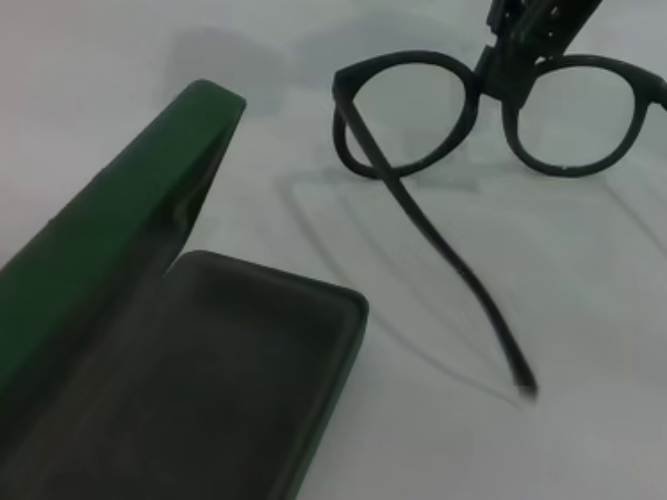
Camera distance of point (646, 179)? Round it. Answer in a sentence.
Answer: The camera is separated from point (646, 179) by 0.47 m.
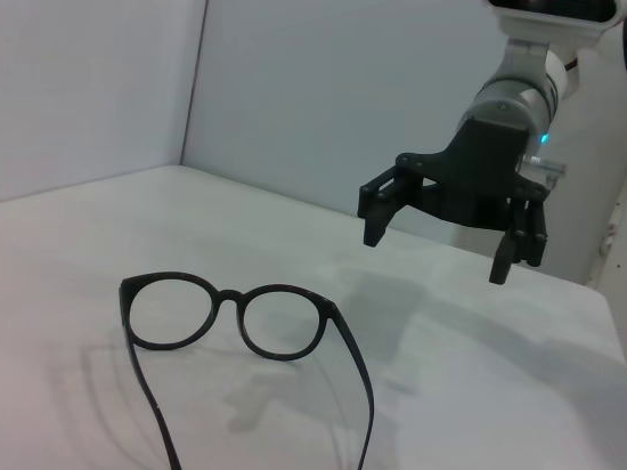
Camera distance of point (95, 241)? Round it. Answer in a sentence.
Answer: The camera is separated from point (95, 241) by 0.62 m.
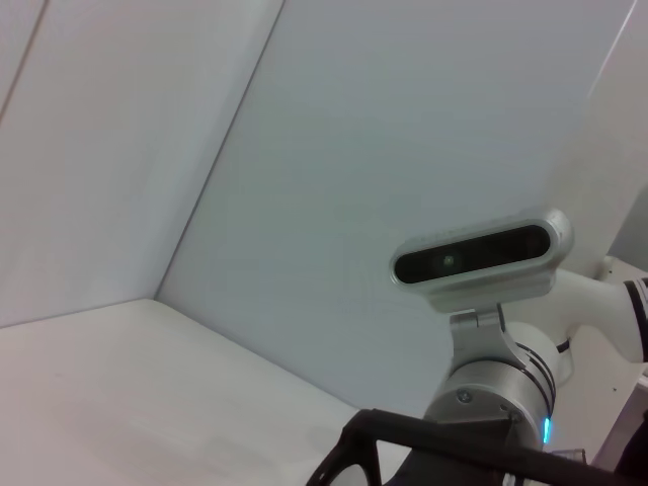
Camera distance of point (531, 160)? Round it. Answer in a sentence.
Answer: The camera is separated from point (531, 160) by 0.72 m.
